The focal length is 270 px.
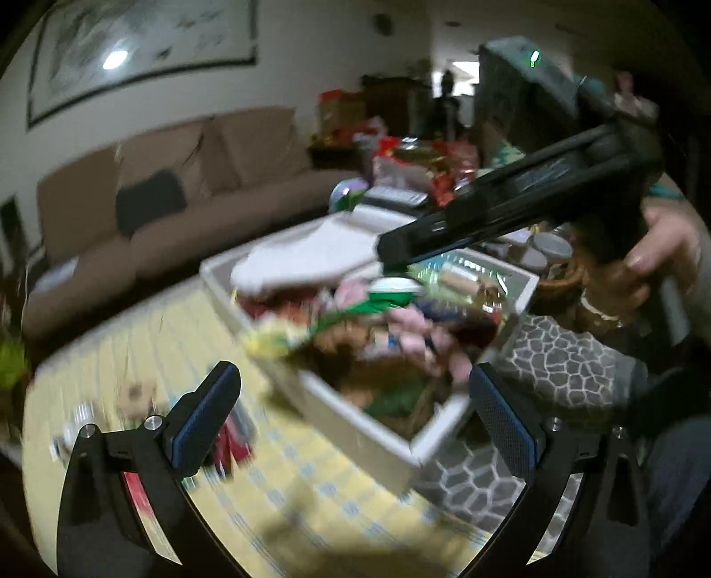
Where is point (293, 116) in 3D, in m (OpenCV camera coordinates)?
(-0.403, -1.141, 1.546)

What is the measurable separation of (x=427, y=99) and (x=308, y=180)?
1.937 m

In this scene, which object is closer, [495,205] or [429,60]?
[495,205]

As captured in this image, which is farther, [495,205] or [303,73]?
[303,73]

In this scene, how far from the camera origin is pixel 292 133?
5.125ft

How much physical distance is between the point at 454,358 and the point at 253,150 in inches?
63.69

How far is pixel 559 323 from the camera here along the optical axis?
1.224 ft

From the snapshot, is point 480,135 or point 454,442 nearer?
point 454,442

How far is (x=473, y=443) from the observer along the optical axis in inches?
9.34

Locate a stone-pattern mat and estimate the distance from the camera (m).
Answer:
[569, 369], 0.294 m

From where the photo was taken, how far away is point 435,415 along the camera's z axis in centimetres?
18.7

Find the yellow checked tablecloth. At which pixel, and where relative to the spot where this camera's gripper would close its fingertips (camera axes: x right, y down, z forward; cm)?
(311, 471), offset (-4.2, 14.3, 9.3)

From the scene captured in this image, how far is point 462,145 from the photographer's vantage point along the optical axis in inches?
25.11

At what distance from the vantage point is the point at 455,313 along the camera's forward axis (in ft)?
0.936

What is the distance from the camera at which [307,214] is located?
126.4 centimetres

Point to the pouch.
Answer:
[284, 339]

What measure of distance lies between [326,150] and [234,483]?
5.842 feet

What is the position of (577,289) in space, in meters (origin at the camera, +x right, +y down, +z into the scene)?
(0.403, 0.002, 0.379)

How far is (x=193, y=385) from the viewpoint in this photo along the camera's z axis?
0.311m

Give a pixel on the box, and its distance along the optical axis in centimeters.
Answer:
(355, 431), 17.8 centimeters

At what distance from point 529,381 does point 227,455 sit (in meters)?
0.370
